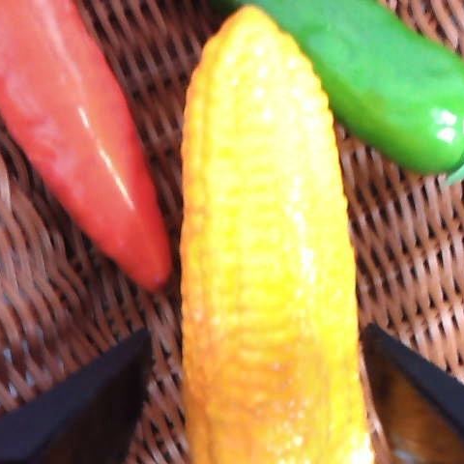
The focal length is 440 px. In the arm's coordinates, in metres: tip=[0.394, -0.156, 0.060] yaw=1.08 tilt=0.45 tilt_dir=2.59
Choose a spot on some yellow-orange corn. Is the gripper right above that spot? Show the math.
Yellow-orange corn: at (272, 291)
Spot straight below the gripper: (262, 338)
Error right in the picture ≈ 0.002 m
Error up in the picture ≈ 0.013 m
Picture right, in the arm's axes = (cos(yaw), sin(yaw)) = (cos(1.08), sin(1.08)) = (0.471, 0.882)
Picture up, in the arm's axes = (-sin(yaw), cos(yaw)) = (-0.882, 0.471)
Move = error right * picture right + error up * picture up = 0.002 * (0.471, 0.882) + 0.013 * (-0.882, 0.471) = (-0.011, 0.008) m
Target = tip + move = (0.394, -0.156) + (-0.011, 0.008) = (0.383, -0.148) m
Distance to move = sqrt((-0.011)^2 + 0.008^2) = 0.014 m
Lined up (within 0.02 m)? 0.014 < 0.02, so yes
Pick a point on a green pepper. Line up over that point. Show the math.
Green pepper: at (395, 88)
Spot straight below the gripper: (262, 338)
Error right in the picture ≈ 0.037 m
Error up in the picture ≈ 0.067 m
Picture right, in the arm's axes = (cos(yaw), sin(yaw)) = (cos(1.08), sin(1.08)) = (0.471, 0.882)
Picture up, in the arm's axes = (-sin(yaw), cos(yaw)) = (-0.882, 0.471)
Move = error right * picture right + error up * picture up = 0.037 * (0.471, 0.882) + 0.067 * (-0.882, 0.471) = (-0.042, 0.064) m
Target = tip + move = (0.394, -0.156) + (-0.042, 0.064) = (0.352, -0.092) m
Distance to move = sqrt((-0.042)^2 + 0.064^2) = 0.077 m
Lined up to begin with (within 0.02 m)? 0.077 >= 0.02, so no
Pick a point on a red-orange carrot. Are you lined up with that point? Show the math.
Red-orange carrot: at (67, 135)
Spot straight below the gripper: (262, 338)
Error right in the picture ≈ -0.053 m
Error up in the picture ≈ 0.055 m
Picture right, in the arm's axes = (cos(yaw), sin(yaw)) = (cos(1.08), sin(1.08)) = (0.471, 0.882)
Picture up, in the arm's axes = (-sin(yaw), cos(yaw)) = (-0.882, 0.471)
Move = error right * picture right + error up * picture up = -0.053 * (0.471, 0.882) + 0.055 * (-0.882, 0.471) = (-0.073, -0.021) m
Target = tip + move = (0.394, -0.156) + (-0.073, -0.021) = (0.321, -0.177) m
Distance to move = sqrt((-0.073)^2 + (-0.021)^2) = 0.076 m
Lined up (within 0.02 m)? 0.076 >= 0.02, so no
